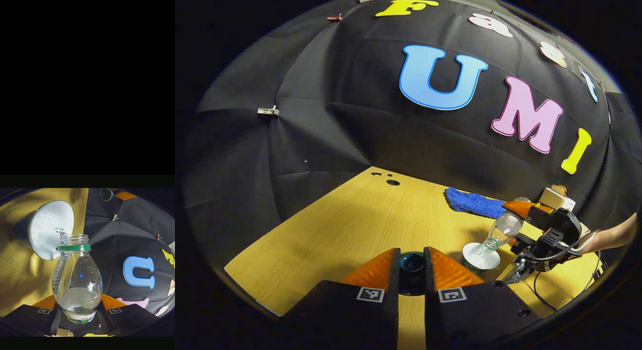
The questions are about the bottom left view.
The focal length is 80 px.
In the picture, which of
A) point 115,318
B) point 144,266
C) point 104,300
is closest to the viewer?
point 115,318

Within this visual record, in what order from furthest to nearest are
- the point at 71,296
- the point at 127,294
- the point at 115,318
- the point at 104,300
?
the point at 127,294 → the point at 104,300 → the point at 71,296 → the point at 115,318

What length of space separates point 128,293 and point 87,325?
1.259ft

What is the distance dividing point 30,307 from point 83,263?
0.289ft

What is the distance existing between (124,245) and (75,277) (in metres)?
0.721

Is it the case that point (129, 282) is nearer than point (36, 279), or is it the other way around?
point (36, 279)

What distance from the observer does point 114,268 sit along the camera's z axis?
2.101 ft

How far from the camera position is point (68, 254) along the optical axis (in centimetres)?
8.1

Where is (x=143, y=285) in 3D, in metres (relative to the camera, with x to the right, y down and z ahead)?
(0.454, 0.185, 0.493)

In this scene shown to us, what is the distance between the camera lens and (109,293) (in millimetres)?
519

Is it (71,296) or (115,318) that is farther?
(71,296)

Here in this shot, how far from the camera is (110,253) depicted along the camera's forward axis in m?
0.662

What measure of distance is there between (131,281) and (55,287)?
1.963ft

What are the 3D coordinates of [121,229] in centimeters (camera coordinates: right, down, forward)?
(32.8, -36.1, 65.6)

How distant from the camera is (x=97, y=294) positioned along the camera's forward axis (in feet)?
0.300

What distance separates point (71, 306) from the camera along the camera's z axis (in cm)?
8.3

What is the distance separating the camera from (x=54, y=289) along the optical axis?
0.281ft

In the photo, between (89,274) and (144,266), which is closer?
(89,274)

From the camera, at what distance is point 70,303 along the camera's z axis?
0.271 ft

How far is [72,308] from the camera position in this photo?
0.272ft

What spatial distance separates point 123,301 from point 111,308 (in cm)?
49.8

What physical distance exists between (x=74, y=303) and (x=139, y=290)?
0.596 meters

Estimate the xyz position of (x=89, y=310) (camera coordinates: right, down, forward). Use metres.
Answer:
(0.006, 0.072, 0.089)
